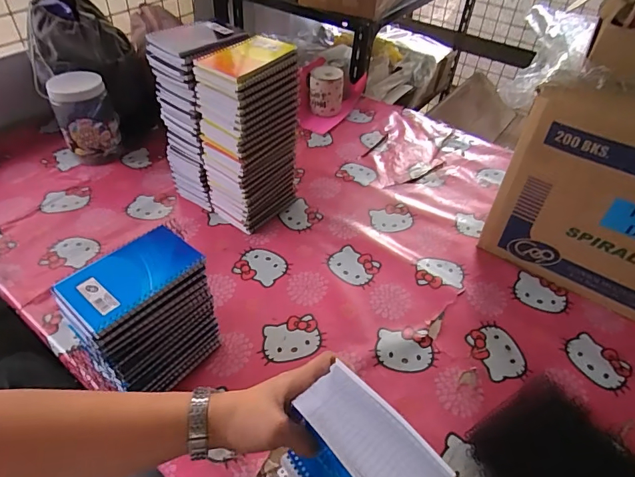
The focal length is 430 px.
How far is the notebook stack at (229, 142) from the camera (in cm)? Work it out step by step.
Endpoints: (227, 26), (228, 223)
True size ≈ 33.0 cm
Size in pixels = √((228 − 227)² + (223 − 26)²) = 197 px
Distance = focal length × true size ÷ size in pixels = 430 × 33.0 ÷ 197 = 72.0 cm
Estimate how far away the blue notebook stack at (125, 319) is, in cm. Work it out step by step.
Endpoints: (75, 335), (205, 260)
True size ≈ 17.9 cm
Size in pixels = √((205 − 75)² + (335 − 260)²) = 150 px
Distance = focal length × true size ÷ size in pixels = 430 × 17.9 ÷ 150 = 51.3 cm
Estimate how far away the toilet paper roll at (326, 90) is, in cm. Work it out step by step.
Endpoints: (326, 64), (326, 117)
True size ≈ 12.8 cm
Size in pixels = 117 − 64 = 53 px
Distance = focal length × true size ÷ size in pixels = 430 × 12.8 ÷ 53 = 103.8 cm
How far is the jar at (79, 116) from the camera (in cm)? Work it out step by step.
Endpoints: (68, 72), (103, 158)
True size ≈ 18.2 cm
Size in pixels = √((103 − 68)² + (158 − 72)²) = 93 px
Distance = focal length × true size ÷ size in pixels = 430 × 18.2 ÷ 93 = 84.2 cm
